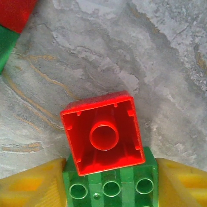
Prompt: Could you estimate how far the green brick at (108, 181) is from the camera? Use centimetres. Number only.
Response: 8.1

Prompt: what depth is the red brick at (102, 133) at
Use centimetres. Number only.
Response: 7.7

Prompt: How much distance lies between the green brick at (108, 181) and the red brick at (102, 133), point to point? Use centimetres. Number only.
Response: 2.4

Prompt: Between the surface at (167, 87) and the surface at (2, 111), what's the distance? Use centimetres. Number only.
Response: 9.4

